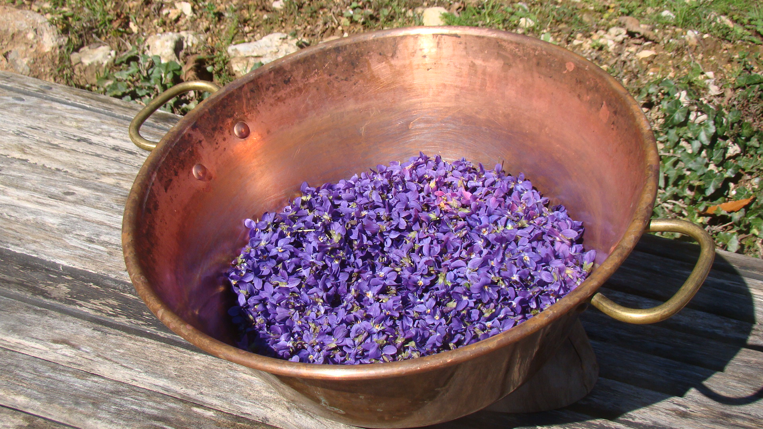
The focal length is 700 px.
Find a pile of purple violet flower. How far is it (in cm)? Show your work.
Pixel: (402, 263)
Edge pixels: (234, 291), (582, 230)
Apparent span = sqrt((582 - 234)^2 + (291 - 230)^2) = 353 px
Actual span: about 25.0 cm
Depth = focal length * actual span / apparent span = 700 * 25.0 / 353 = 49.6 cm
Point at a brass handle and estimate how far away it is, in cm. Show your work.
Pixel: (684, 289)
Edge pixels: (626, 321), (706, 231)
Apparent span = sqrt((706 - 626)^2 + (321 - 231)^2) = 120 px
Actual span: about 6.7 cm
Depth = focal length * actual span / apparent span = 700 * 6.7 / 120 = 39.1 cm
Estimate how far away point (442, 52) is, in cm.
53.8
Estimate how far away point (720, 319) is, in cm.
52.8
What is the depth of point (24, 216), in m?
0.61
